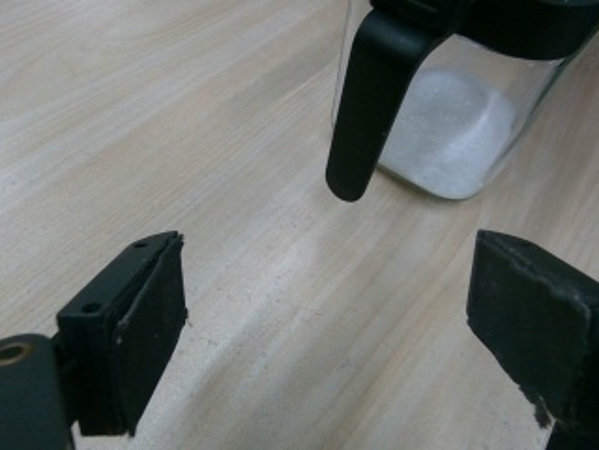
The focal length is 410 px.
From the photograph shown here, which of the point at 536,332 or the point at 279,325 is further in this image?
the point at 279,325

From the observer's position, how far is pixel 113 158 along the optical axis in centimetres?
17.0

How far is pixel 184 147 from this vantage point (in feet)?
0.578

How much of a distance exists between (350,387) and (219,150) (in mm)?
109

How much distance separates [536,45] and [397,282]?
83mm

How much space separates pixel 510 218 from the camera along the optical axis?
16.6 cm

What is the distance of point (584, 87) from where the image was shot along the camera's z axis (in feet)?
0.724

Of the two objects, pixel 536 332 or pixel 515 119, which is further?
pixel 515 119

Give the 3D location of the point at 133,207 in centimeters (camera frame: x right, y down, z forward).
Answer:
(-6.4, -0.7, 15.7)

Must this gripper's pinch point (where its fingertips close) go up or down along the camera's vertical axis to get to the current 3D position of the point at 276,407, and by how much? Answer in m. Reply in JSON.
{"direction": "down", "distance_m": 0.047}

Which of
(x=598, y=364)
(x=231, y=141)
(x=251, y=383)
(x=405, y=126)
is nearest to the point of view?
(x=598, y=364)

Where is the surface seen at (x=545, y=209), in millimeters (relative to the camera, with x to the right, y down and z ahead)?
(103, -7, 170)

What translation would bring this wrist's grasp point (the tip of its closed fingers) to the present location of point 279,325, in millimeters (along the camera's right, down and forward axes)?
(-15, 26, 21)

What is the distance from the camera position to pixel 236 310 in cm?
13.7

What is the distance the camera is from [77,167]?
0.166 m

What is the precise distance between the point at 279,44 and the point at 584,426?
0.703ft

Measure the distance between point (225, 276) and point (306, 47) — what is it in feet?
0.472

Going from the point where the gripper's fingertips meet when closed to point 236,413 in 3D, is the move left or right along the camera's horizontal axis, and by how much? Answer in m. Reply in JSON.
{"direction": "left", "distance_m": 0.027}

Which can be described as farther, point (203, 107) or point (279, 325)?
point (203, 107)

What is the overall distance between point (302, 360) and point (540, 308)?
2.95 inches

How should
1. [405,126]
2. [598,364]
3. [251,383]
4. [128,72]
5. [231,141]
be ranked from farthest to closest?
[128,72]
[231,141]
[405,126]
[251,383]
[598,364]

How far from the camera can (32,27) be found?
0.722 feet

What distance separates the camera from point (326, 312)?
0.454ft

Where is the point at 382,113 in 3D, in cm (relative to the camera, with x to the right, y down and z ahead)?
(2.3, -3.1, 11.3)

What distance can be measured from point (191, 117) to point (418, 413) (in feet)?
0.497

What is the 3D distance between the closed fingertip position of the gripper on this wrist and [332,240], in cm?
4.1

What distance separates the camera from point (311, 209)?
0.532 ft
